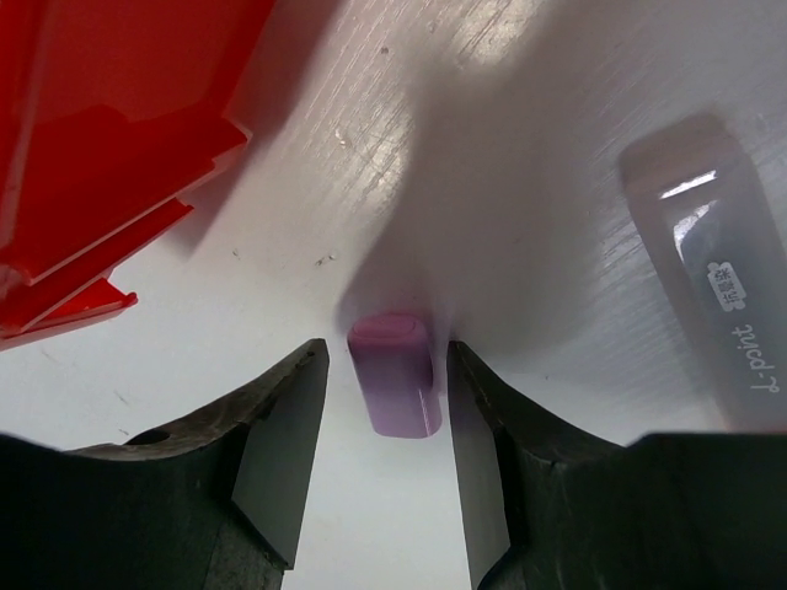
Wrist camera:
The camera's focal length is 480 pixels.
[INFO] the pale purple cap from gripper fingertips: 1.2cm
